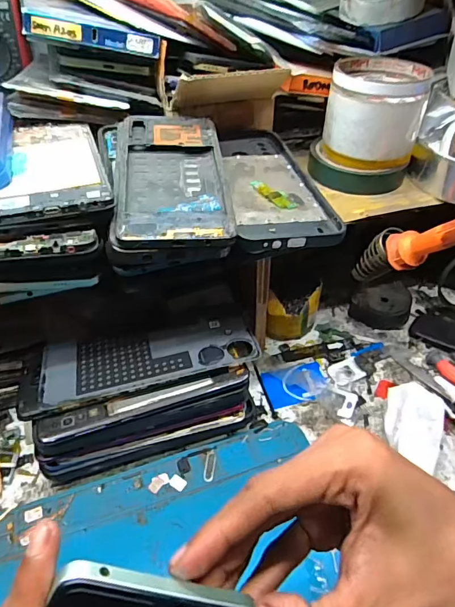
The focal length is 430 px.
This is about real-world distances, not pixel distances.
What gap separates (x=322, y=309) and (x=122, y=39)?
1.070 feet

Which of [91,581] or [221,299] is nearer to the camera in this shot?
[91,581]

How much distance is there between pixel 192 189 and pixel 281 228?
0.221 feet

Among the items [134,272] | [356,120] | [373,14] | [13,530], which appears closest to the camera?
[134,272]

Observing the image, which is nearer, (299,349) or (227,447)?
(227,447)

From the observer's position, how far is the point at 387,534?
16.1 cm

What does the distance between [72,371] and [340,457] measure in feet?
0.753

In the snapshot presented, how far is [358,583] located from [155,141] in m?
0.301

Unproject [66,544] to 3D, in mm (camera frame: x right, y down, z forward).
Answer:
(-115, 172, 310)

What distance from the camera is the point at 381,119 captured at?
0.362 m

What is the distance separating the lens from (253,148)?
39.2cm

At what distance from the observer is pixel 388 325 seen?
469 millimetres

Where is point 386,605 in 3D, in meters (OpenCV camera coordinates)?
(0.056, 0.106, 0.152)

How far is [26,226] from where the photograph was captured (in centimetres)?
24.7

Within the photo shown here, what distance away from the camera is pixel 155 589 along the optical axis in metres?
0.152

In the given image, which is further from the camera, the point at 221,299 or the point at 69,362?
the point at 221,299

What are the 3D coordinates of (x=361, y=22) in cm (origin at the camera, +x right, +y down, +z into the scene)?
(13.1, -27.4, 42.2)

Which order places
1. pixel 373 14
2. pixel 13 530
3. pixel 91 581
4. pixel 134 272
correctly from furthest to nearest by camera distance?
1. pixel 373 14
2. pixel 13 530
3. pixel 134 272
4. pixel 91 581

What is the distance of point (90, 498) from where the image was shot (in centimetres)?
33.3

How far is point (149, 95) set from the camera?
370 millimetres

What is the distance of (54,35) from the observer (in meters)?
0.311

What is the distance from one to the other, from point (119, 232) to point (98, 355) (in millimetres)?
124

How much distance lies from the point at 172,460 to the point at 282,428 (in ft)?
0.320
